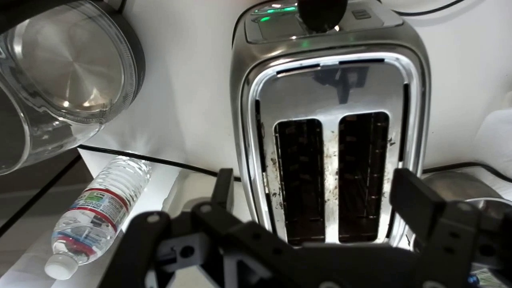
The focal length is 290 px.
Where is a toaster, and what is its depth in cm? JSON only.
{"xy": [329, 87], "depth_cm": 20.5}
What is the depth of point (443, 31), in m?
0.349
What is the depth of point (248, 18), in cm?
29.4
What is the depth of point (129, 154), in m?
0.438
